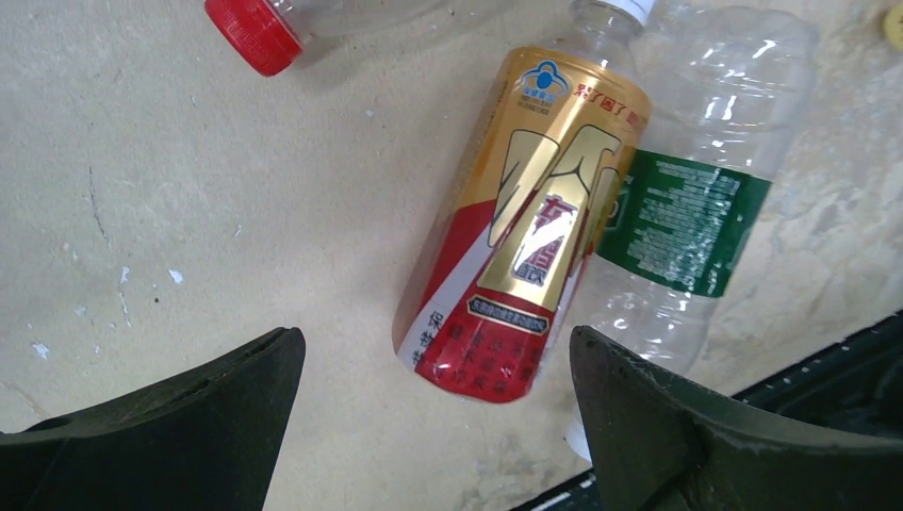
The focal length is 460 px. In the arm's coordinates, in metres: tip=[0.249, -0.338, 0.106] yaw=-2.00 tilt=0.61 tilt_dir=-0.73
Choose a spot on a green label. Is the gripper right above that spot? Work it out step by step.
Green label: at (678, 228)
Going straight down, the gripper lands at: (418, 292)
Error right in the picture ~ 0.112 m
Error up in the picture ~ 0.025 m
Picture right, in the arm's axes = (cos(yaw), sin(yaw)) = (cos(-2.00), sin(-2.00)) = (-0.416, -0.909)
Picture up, in the arm's axes = (-sin(yaw), cos(yaw)) = (0.909, -0.416)
Move = error right * picture right + error up * picture up = 0.112 * (-0.416, -0.909) + 0.025 * (0.909, -0.416) = (-0.024, -0.112) m
New position = tip + move = (0.249, -0.338) + (-0.024, -0.112) = (0.225, -0.450) m
Length of the move = sqrt((-0.024)**2 + (-0.112)**2) = 0.115 m
Lined up (within 0.02 m)? 0.115 >= 0.02, so no
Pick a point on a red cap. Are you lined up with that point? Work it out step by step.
Red cap: at (249, 23)
Going straight down, the gripper lands at: (418, 292)
Error right in the picture ~ -0.056 m
Error up in the picture ~ 0.099 m
Picture right, in the arm's axes = (cos(yaw), sin(yaw)) = (cos(-2.00), sin(-2.00)) = (-0.416, -0.909)
Picture up, in the arm's axes = (-sin(yaw), cos(yaw)) = (0.909, -0.416)
Move = error right * picture right + error up * picture up = -0.056 * (-0.416, -0.909) + 0.099 * (0.909, -0.416) = (0.113, 0.010) m
New position = tip + move = (0.249, -0.338) + (0.113, 0.010) = (0.362, -0.328) m
Length of the move = sqrt(0.113**2 + 0.010**2) = 0.113 m
Lined up (within 0.02 m)? 0.113 >= 0.02, so no
